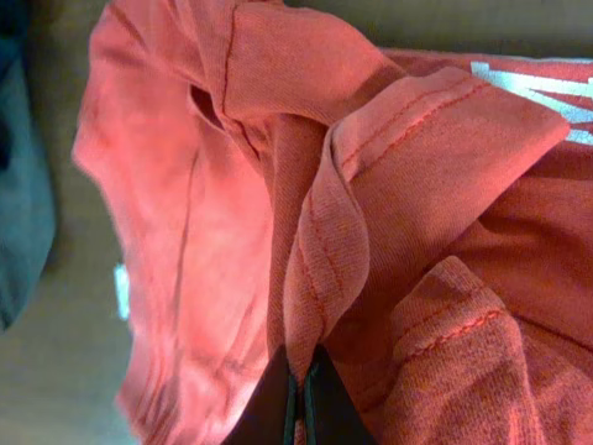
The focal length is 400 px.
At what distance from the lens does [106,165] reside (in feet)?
0.68

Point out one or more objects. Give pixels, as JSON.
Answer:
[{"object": "shirt", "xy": [329, 247]}]

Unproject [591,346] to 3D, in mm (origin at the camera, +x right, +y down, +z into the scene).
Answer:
(107, 45, 141)

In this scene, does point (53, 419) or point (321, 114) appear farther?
point (53, 419)

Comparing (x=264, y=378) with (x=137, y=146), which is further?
(x=137, y=146)

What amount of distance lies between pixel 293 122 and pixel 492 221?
8.2 centimetres

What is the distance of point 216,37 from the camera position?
0.15 meters

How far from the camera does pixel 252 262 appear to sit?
0.643ft

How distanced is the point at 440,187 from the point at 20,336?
323 millimetres

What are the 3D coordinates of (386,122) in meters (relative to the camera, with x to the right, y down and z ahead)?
(0.030, -0.034, 0.135)

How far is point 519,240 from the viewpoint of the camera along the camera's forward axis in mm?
143

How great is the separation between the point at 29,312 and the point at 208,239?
0.601 feet

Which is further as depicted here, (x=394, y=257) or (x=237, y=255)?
(x=237, y=255)

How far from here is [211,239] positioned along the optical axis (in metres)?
0.20

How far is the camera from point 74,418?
1.012 ft

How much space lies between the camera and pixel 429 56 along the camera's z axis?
0.14 metres

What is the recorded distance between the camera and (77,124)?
0.728 feet

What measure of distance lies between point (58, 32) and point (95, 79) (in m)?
0.04
